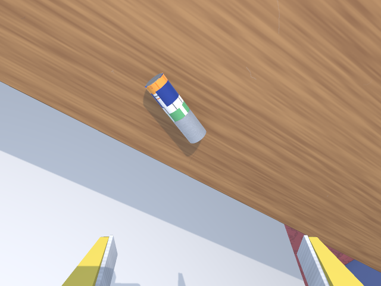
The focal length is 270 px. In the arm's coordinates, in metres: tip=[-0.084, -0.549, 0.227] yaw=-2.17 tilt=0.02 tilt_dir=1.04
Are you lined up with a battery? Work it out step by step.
Battery: pixel (175, 108)
Where the gripper would land: (201, 111)
Gap right in the image ≈ -0.022 m
Gap up in the image ≈ 0.011 m
Image right, in the arm's axes = (cos(yaw), sin(yaw)) = (cos(-2.17), sin(-2.17)) = (-0.564, -0.826)
Image up, in the arm's axes = (-sin(yaw), cos(yaw)) = (0.826, -0.564)
Move = gap right · image right + gap up · image up = -0.022 · (-0.564, -0.826) + 0.011 · (0.826, -0.564) = (0.021, 0.012) m
Target = tip + move = (-0.084, -0.549) + (0.021, 0.012) = (-0.063, -0.537) m
Length of the move = √(0.021² + 0.012²) = 0.024 m
Lined up (within 0.02 m)? 0.024 ≥ 0.02, so no
